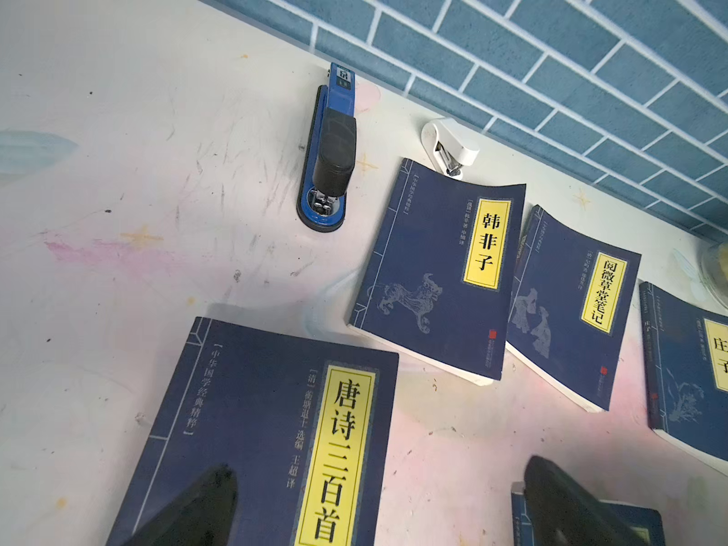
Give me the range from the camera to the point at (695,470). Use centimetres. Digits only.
30.1

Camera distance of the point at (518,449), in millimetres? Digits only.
245

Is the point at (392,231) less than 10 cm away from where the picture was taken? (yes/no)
No.

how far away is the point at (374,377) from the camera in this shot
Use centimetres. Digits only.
17.6

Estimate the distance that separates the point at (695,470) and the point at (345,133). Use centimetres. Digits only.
48.3

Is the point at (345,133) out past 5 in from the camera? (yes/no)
Yes.

